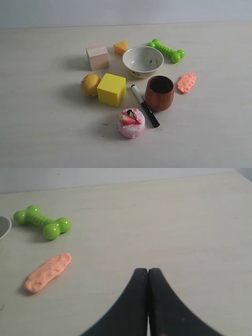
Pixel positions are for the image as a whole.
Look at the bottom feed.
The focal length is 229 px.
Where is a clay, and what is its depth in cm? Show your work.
Position in the image: (48, 272)
Opposite edges: (26, 288), (69, 254)
Apparent size = sqrt((69 - 26)^2 + (288 - 254)^2) = 55 px
Real size: about 8.5 cm
Depth = focal length * real size / apparent size = 229 * 8.5 / 55 = 35.4 cm
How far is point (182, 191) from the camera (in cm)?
62.7
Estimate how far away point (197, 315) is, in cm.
30.6
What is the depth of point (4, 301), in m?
0.33
